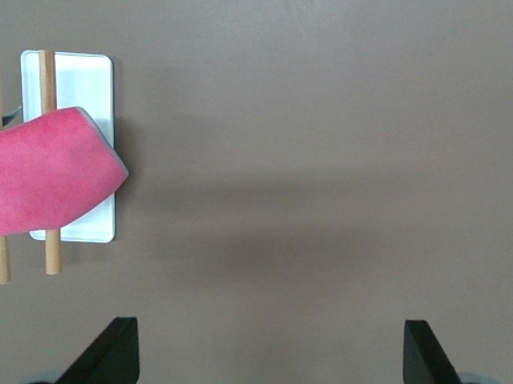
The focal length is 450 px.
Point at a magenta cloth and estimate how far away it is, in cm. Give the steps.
Location: (36, 175)
Opposite edges: (0, 132), (66, 224)
Apparent span = √((66 − 0)² + (224 − 132)²) = 113 px
True span ≈ 11.5 cm
Distance = focal length × true span ÷ apparent span = 450 × 11.5 ÷ 113 = 45.8 cm
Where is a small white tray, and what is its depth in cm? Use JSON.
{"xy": [82, 74], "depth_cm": 54.7}
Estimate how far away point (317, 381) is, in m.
0.643
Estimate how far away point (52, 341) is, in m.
0.614
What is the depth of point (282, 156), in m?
0.579
